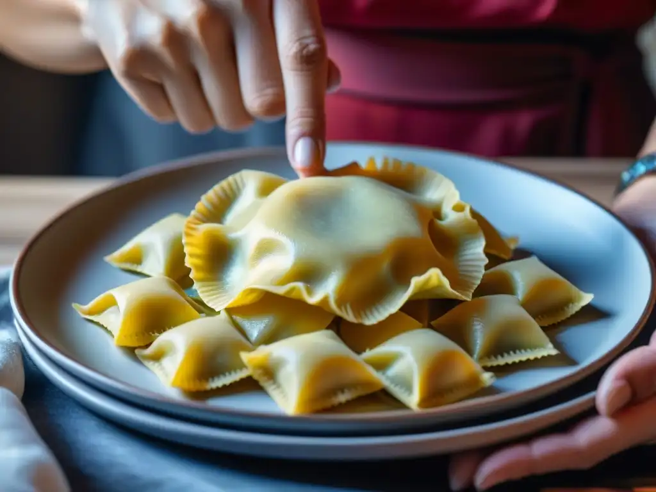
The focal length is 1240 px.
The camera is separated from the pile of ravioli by 47.9 centimeters.
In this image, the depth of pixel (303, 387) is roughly 43.9 centimeters.
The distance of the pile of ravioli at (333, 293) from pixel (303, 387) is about 5.3 centimeters.
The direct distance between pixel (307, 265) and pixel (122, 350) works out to 7.9 centimeters.
